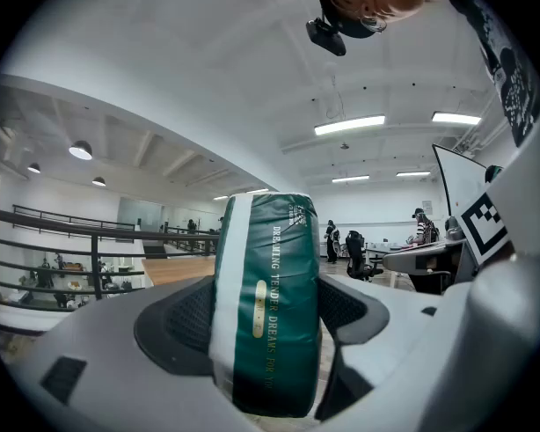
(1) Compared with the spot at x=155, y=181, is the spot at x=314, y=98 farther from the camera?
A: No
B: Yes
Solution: A
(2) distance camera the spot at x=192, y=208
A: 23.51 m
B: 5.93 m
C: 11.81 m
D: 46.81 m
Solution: B
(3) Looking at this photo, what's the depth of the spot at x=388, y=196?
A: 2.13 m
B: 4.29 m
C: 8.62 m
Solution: B
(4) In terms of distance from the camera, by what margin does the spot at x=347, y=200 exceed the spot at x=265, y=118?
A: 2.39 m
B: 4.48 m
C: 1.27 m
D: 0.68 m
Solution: A
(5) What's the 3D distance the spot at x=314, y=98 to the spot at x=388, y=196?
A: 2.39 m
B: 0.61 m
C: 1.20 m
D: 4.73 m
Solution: D
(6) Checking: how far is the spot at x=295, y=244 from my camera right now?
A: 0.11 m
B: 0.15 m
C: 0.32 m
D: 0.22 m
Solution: A
